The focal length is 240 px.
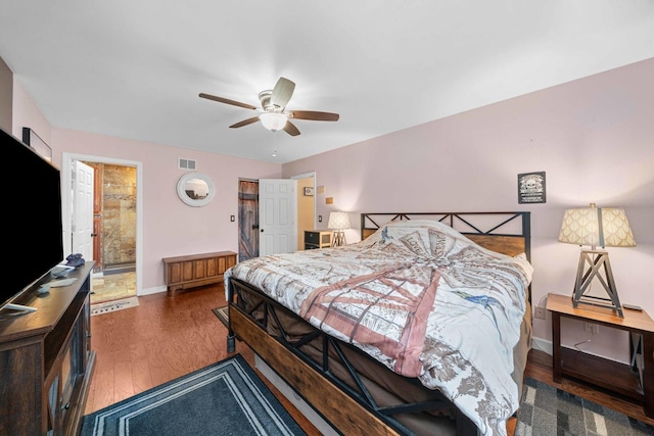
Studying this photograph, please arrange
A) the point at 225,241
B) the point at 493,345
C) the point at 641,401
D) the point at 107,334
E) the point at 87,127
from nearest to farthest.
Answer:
1. the point at 493,345
2. the point at 641,401
3. the point at 107,334
4. the point at 87,127
5. the point at 225,241

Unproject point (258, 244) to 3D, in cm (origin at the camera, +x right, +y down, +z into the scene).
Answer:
(-151, 58, 532)

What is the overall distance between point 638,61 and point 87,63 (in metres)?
4.20

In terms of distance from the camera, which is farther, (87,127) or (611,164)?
(87,127)

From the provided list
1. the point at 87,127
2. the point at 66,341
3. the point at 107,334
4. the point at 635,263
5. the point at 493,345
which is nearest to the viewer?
the point at 493,345

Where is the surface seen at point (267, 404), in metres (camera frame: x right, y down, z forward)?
(-0.40, 1.24, 1.61)

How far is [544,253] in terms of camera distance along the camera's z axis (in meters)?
2.26

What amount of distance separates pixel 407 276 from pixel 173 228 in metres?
3.96

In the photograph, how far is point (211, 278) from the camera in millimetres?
4102

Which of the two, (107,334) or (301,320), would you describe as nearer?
(301,320)

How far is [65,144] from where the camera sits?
323cm

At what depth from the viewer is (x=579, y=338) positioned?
2.11 metres

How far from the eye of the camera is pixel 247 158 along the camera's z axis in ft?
15.9

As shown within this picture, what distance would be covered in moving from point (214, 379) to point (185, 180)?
10.9 ft

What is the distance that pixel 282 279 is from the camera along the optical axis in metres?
1.62

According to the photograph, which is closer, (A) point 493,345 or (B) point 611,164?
(A) point 493,345

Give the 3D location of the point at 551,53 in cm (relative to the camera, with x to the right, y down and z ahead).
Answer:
(163, -120, 177)

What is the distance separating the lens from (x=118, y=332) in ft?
8.49

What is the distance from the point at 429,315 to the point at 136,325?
323 centimetres

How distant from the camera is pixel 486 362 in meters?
0.86

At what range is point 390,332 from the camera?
0.98 metres

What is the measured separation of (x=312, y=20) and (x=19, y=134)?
2.74 metres

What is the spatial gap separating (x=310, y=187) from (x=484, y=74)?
4.28 metres
